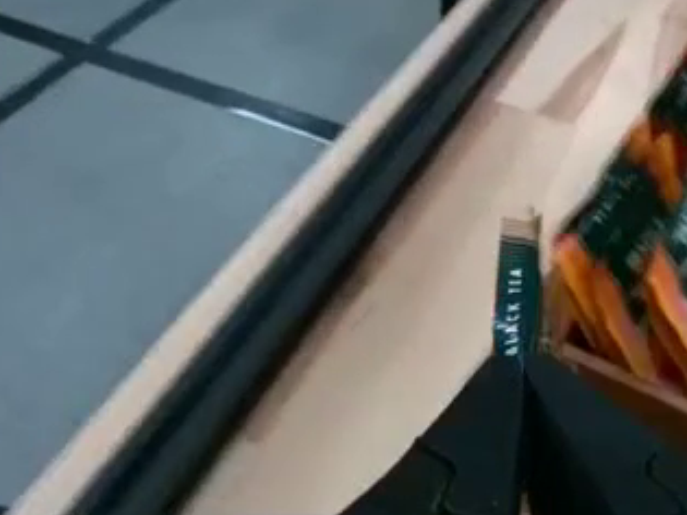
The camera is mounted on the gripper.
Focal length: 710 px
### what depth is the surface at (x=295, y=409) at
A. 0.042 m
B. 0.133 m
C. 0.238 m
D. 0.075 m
C

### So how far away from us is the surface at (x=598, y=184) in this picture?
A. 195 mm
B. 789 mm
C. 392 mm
A

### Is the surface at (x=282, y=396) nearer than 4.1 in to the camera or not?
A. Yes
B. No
B

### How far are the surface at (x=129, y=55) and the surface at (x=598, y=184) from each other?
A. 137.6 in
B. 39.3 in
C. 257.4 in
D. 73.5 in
D

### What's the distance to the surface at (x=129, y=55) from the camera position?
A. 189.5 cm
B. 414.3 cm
A

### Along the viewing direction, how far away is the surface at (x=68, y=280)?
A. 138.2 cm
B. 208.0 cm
A

